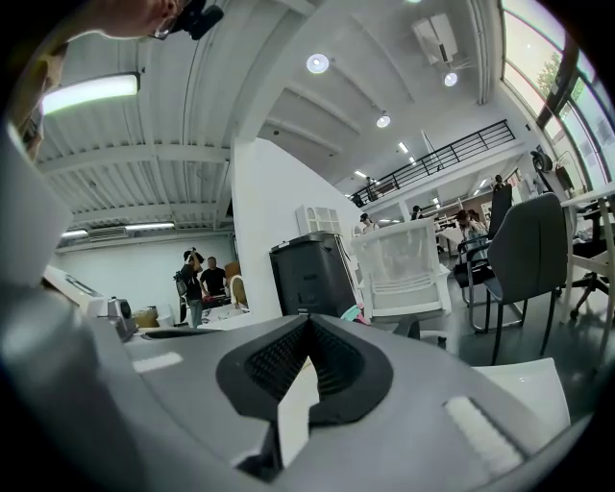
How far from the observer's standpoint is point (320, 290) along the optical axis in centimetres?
103.3

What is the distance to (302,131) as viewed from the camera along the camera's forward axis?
15.165 feet

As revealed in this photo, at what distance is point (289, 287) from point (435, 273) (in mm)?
1029

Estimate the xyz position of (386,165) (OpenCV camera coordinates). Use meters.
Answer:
(3.242, -3.347, 5.284)

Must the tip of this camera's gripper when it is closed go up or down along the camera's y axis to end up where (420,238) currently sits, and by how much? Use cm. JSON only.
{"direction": "up", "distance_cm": 8.3}

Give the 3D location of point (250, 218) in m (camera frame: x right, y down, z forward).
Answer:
(-0.549, -0.242, 1.271)

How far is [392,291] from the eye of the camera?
28.75 inches

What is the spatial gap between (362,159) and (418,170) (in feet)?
7.420

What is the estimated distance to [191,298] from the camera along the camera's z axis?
2043mm

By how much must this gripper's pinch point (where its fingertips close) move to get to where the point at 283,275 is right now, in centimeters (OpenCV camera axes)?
(-21.8, 21.1, 112.4)

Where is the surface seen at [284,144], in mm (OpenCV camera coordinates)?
(-1001, -4010, 5093)

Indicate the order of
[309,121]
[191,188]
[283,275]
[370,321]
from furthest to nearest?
[309,121] > [191,188] > [283,275] > [370,321]

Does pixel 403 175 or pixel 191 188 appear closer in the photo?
pixel 191 188

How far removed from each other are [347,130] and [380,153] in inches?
63.83

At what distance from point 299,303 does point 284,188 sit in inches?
88.30

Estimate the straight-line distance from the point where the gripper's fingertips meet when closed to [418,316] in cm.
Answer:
82.2

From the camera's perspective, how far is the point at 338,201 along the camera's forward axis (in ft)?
12.260

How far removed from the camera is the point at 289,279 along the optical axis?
118.9cm

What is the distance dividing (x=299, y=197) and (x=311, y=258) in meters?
2.107

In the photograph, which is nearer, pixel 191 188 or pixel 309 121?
pixel 191 188

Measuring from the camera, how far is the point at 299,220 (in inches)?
106.41

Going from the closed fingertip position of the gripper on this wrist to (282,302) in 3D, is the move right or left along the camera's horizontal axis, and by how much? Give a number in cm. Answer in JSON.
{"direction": "left", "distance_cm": 23.4}

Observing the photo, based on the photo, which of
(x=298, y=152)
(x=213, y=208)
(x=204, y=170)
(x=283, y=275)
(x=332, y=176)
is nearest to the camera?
(x=283, y=275)

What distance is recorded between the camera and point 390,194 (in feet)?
15.507

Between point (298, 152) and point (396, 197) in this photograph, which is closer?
point (396, 197)

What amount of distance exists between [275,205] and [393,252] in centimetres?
213.3

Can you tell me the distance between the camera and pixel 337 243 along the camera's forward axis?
4.153ft
